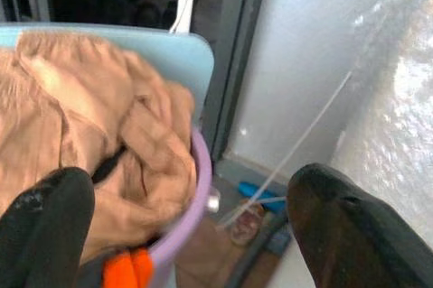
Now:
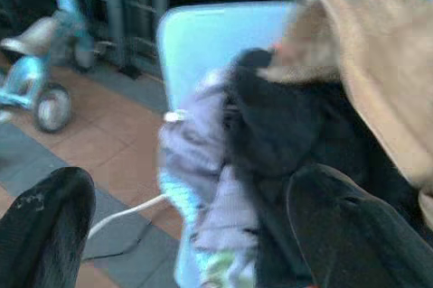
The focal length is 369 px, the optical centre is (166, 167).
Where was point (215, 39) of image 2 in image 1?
hidden
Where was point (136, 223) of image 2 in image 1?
hidden
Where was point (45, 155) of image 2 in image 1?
out of view
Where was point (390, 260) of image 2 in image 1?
on the gripper
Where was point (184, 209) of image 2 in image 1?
out of view
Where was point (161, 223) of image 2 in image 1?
hidden
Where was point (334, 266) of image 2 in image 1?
on the gripper
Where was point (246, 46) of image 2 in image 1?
hidden
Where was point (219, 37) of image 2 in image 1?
hidden
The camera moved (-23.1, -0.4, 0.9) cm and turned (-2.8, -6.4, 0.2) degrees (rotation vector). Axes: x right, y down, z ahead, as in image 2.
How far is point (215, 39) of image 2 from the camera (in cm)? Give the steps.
Same point in image 1: hidden, so can't triangulate
Depth ≈ 48.8 cm
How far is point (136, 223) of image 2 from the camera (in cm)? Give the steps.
Same point in image 1: hidden, so can't triangulate
Depth ≈ 99.2 cm
